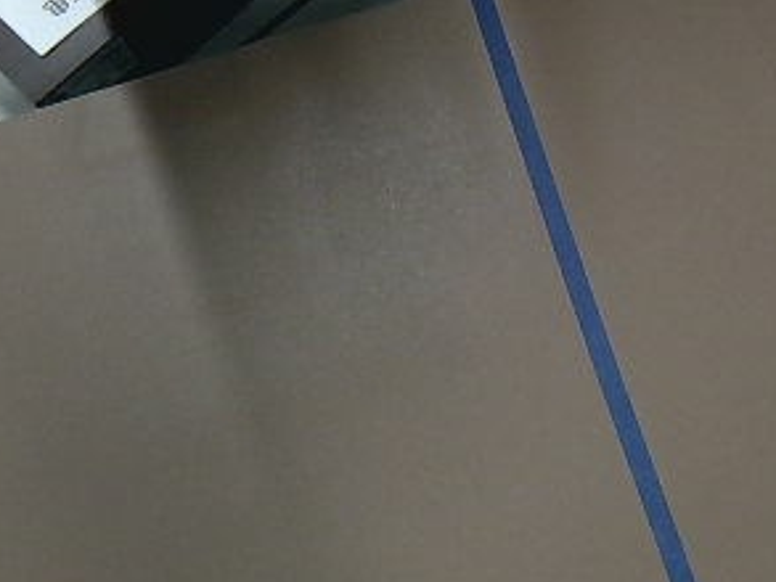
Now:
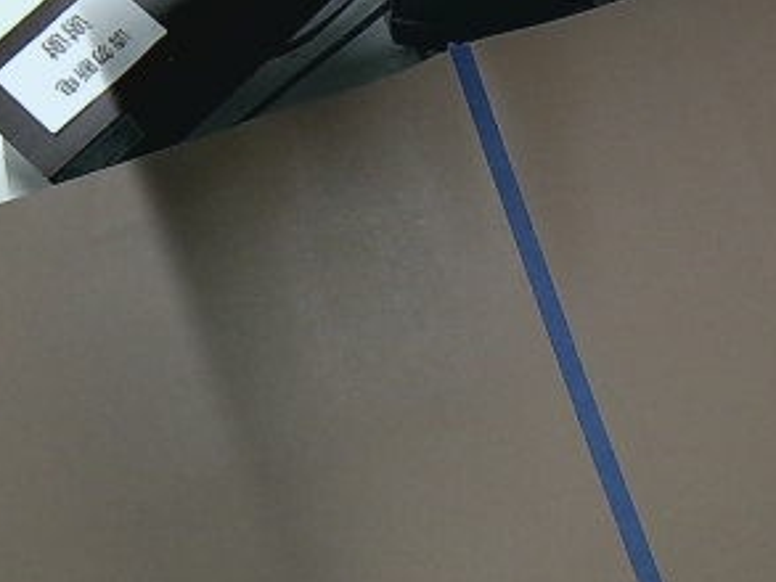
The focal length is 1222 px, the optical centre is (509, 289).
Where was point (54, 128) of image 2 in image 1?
[41, 50]
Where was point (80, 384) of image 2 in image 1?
[68, 318]
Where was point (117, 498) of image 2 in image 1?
[107, 438]
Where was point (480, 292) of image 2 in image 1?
[491, 229]
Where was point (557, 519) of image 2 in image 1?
[569, 467]
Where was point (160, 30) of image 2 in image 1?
out of view
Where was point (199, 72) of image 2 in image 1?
out of view
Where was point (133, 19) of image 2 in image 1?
out of view
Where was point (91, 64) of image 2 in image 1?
out of view
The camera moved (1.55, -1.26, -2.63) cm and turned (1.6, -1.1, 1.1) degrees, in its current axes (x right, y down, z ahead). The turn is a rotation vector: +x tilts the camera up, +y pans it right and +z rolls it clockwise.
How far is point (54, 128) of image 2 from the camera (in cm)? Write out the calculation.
In image 1: (41, 50)
Lens distortion: small
Corrected for the turn = (41, 50) rotated by (-1.6, 1.1, -1.1) degrees = (66, 95)
Shift in y = 95 - 128 = -33 px
Pixels from centre = 95 - 289 = -194 px
Depth = (focal length * move down - pixels from centre * move ahead) / shift = (1222 * (-1.26) - (-194) * (-2.63)) / (-33) = (-1539.72 - 510.22) / (-33) = -2049.94 / (-33) = 62.1 cm
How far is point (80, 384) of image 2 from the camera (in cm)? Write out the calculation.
In image 1: (68, 318)
Lens distortion: small
Corrected for the turn = (68, 318) rotated by (-1.6, 1.1, -1.1) degrees = (95, 360)
Shift in y = 360 - 384 = -24 px
Pixels from centre = 360 - 289 = 71 px
Depth = (focal length * move down - pixels from centre * move ahead) / shift = (1222 * (-1.26) - 71 * (-2.63)) / (-24) = (-1539.72 - (-186.73)) / (-24) = -1352.99 / (-24) = 56.4 cm
